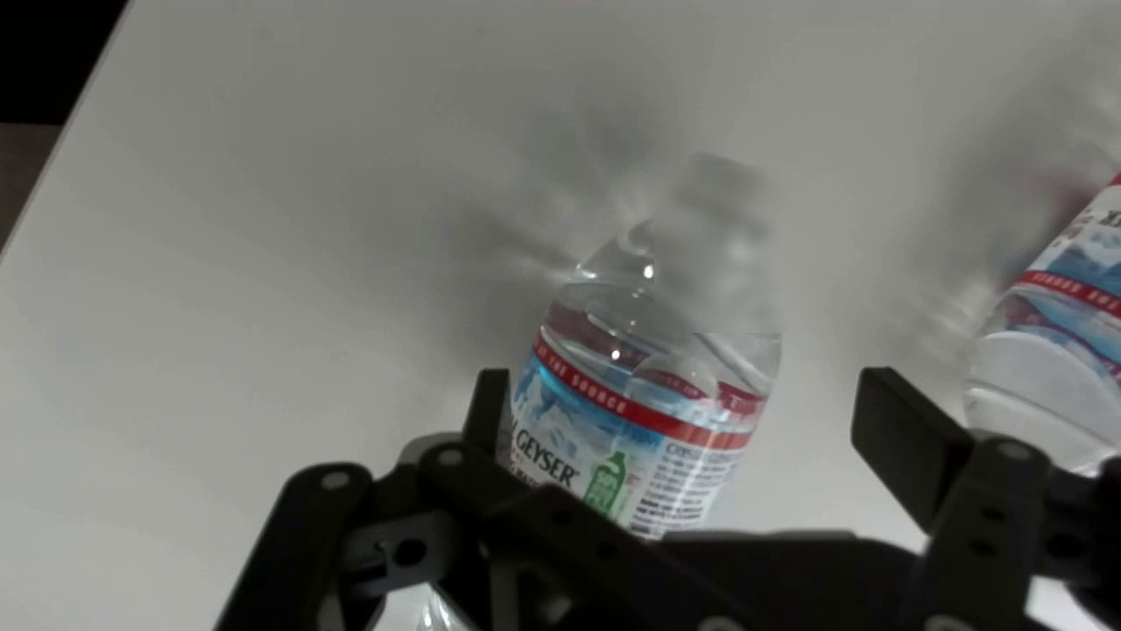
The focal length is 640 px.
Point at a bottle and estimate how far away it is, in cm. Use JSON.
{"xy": [652, 366], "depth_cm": 15.8}
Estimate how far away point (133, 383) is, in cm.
21.3
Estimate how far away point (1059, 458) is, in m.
0.173
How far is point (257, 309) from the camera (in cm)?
20.8
